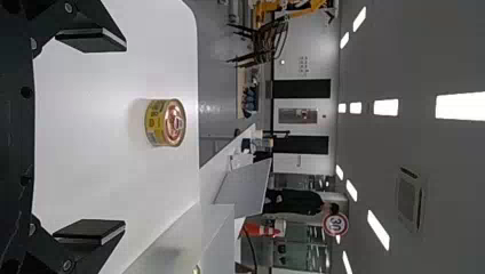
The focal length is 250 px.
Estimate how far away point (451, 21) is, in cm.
287.0
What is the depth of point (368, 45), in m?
6.17
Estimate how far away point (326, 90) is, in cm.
1026.9
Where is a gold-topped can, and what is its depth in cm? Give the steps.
Pixel: (166, 118)
Edge pixels: (165, 101), (165, 145)
Span in the image = 145 - 101 = 44 px
Real span ≈ 6.8 cm
Distance = focal length · real span / span in the image = 250 · 6.8 / 44 = 38.6 cm
